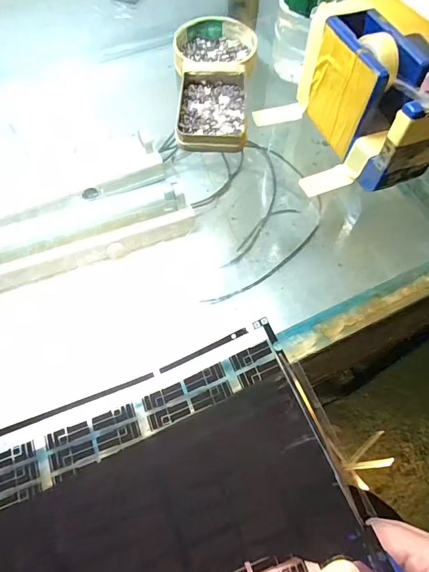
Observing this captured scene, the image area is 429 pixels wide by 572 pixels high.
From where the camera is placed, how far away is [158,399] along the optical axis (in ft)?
0.771

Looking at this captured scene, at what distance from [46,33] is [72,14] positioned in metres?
0.054

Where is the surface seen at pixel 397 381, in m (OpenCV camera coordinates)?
(0.494, 0.258, 1.042)

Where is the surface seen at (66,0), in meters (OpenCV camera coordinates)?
(-0.238, -0.461, 0.625)

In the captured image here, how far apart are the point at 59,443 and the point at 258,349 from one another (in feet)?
0.420

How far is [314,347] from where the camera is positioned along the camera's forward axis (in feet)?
0.858

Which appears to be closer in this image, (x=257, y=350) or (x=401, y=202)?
(x=257, y=350)

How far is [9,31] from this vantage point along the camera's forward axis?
0.612m

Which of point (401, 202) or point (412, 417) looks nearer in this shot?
point (401, 202)

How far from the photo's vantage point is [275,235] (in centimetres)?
50.1

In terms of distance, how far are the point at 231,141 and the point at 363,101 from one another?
10.5 cm

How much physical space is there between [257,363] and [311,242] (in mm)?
298

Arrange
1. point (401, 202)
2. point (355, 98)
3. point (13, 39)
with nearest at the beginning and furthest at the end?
point (355, 98)
point (401, 202)
point (13, 39)

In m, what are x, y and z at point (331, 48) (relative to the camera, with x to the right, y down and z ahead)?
(0.089, -0.181, 0.295)

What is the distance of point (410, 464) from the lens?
0.942 meters

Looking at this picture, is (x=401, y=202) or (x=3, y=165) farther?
(x=3, y=165)

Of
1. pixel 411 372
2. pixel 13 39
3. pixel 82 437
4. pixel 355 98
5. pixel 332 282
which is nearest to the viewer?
pixel 82 437

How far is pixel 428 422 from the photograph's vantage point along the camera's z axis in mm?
991

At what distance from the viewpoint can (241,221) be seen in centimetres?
51.3

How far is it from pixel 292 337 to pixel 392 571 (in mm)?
131

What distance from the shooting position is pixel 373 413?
998 mm

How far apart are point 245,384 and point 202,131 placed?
8.97 inches

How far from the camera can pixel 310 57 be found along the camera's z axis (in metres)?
0.325
